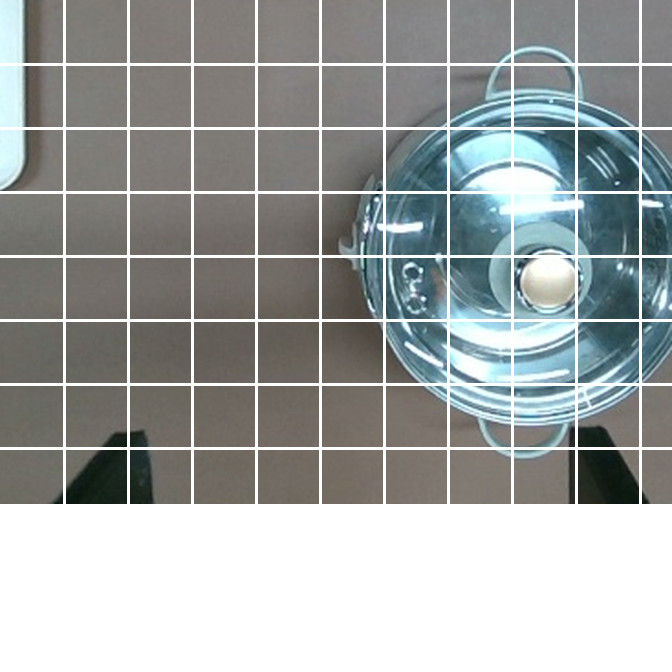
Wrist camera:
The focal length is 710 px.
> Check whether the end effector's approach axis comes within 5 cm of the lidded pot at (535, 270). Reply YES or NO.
NO
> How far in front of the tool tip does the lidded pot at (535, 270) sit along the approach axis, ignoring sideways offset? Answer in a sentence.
Along the gripper's pointing direction, the lidded pot at (535, 270) lies ahead of the fingertips by 29.2 cm.
